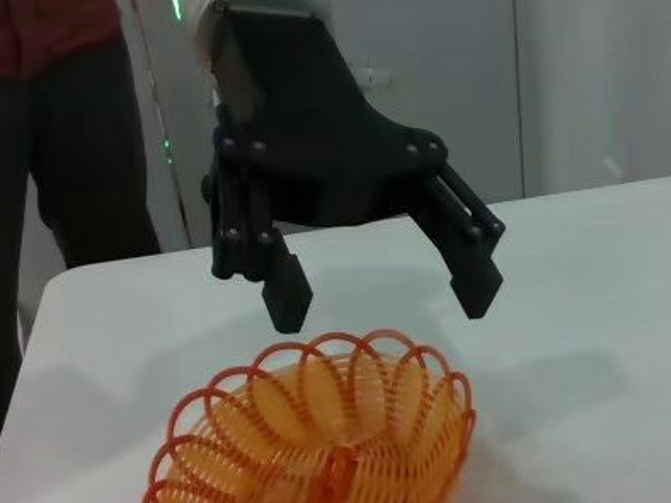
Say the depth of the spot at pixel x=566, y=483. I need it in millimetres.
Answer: 497 millimetres.
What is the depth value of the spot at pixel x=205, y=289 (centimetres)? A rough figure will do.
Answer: 73 centimetres.
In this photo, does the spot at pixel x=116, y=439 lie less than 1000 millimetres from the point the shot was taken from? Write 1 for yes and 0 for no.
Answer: 1
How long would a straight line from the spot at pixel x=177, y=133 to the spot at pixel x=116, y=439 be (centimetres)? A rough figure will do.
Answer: 126 centimetres.
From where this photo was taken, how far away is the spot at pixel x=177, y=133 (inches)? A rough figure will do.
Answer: 70 inches.
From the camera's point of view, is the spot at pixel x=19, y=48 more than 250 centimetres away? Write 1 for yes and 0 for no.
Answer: 0
